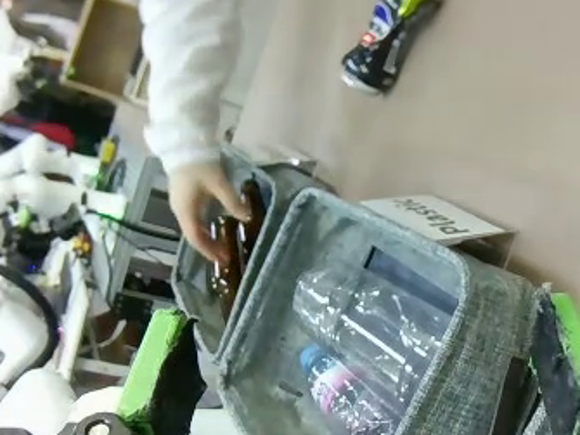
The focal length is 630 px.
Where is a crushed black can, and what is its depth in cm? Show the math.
Position in the image: (407, 2)
Edge pixels: (370, 22), (411, 44)
Apparent size = √((411 - 370)² + (44 - 22)²) = 47 px
Physical size ≈ 4.9 cm
Distance = focal length × physical size / apparent size = 630 × 4.9 / 47 = 65.7 cm
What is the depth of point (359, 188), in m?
0.679
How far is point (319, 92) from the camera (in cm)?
82.3
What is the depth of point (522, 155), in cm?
48.2
